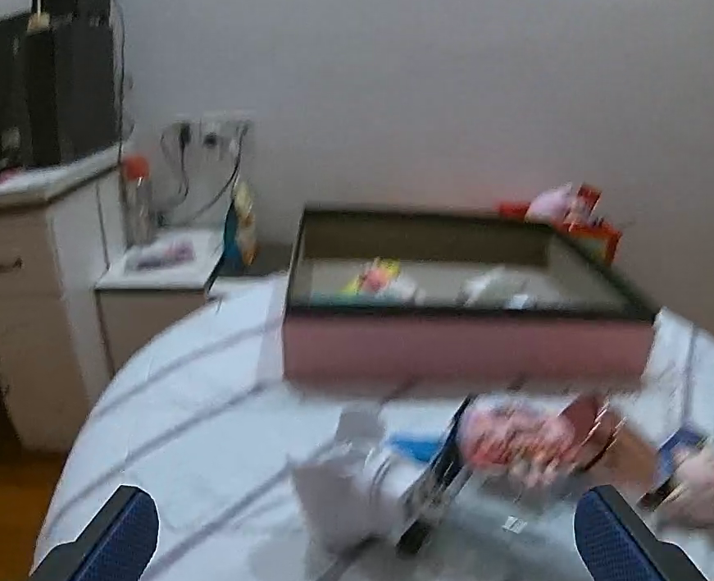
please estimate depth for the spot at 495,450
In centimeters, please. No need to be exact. 20 cm
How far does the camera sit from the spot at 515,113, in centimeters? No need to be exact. 136 cm
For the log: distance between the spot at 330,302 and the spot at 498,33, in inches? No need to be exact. 50 in
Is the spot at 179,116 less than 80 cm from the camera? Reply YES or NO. NO
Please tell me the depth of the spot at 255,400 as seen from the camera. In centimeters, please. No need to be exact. 30 cm
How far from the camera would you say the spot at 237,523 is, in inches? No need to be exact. 8 in
